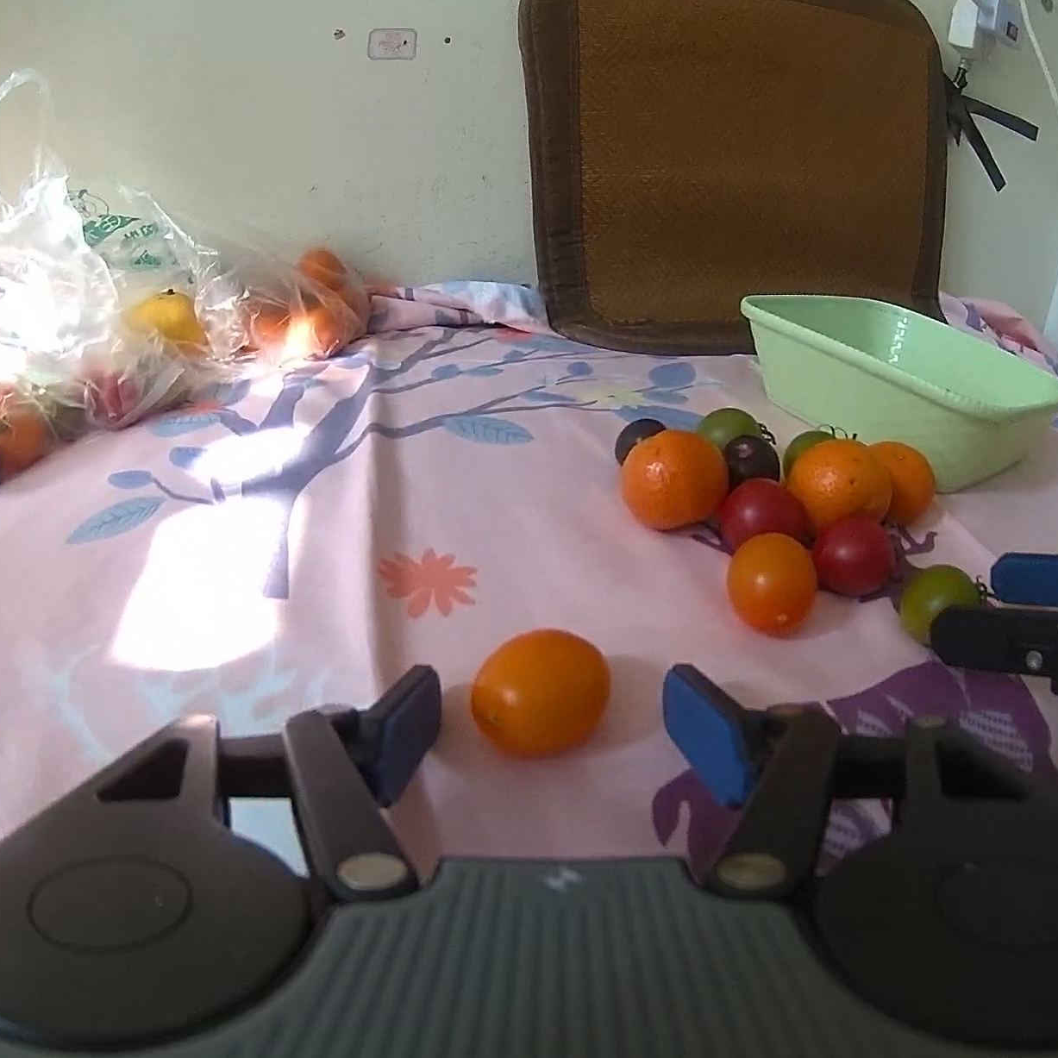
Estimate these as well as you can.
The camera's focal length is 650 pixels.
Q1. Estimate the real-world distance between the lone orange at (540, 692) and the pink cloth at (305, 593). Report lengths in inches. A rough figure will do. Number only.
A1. 4

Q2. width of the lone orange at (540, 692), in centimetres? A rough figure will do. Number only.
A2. 3

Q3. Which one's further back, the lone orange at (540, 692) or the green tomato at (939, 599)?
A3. green tomato

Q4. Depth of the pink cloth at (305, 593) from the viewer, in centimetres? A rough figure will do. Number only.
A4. 19

